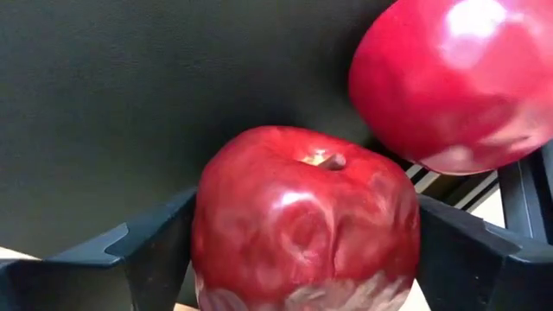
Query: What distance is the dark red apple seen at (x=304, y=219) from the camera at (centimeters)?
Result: 6.8
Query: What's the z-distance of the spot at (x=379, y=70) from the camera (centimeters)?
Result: 9.4
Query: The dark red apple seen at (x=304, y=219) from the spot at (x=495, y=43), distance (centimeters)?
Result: 7.0
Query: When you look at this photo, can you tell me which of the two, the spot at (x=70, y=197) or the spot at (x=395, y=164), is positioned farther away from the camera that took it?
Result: spot at (x=70, y=197)
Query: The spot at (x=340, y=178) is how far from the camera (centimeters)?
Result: 7.7
